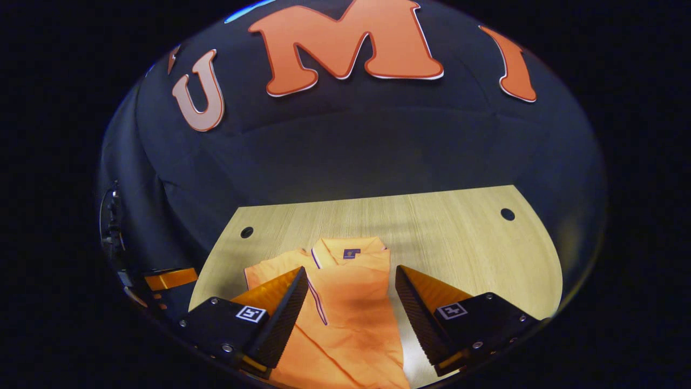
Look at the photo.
### what is distance of the spot at (x=376, y=290) to the camera
No need to be exact.
Roughly 294 millimetres

### what depth is the spot at (x=280, y=95) at
No need to be exact.
Roughly 280 millimetres

### The spot at (x=347, y=282) is how far from the spot at (x=270, y=214)? No need to be exact.
Roughly 393 millimetres

### Of the spot at (x=270, y=214) and the spot at (x=319, y=258), which is a longer way from the camera?
The spot at (x=270, y=214)

### Distance from camera to the spot at (x=290, y=110): does it exceed 800 millimetres? Yes or no?
No

### If you stretched a string from the spot at (x=319, y=258) straight to the spot at (x=270, y=79), how long would it be? No need to be exact.
Roughly 462 millimetres

### depth from camera for the spot at (x=347, y=282)
No need to be exact.
Roughly 316 millimetres

